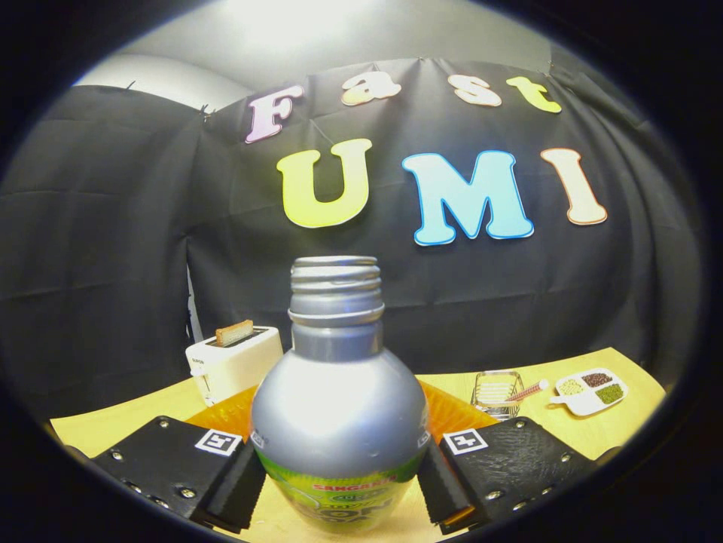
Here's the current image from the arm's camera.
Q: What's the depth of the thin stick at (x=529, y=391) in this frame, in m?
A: 0.201 metres
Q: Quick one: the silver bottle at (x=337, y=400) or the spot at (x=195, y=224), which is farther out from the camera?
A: The spot at (x=195, y=224)
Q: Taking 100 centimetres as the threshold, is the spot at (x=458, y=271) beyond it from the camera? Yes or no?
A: No
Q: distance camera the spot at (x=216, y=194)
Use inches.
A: 32.8 inches
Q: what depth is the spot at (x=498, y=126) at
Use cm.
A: 55.5 centimetres
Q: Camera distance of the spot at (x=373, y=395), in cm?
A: 6.6 centimetres
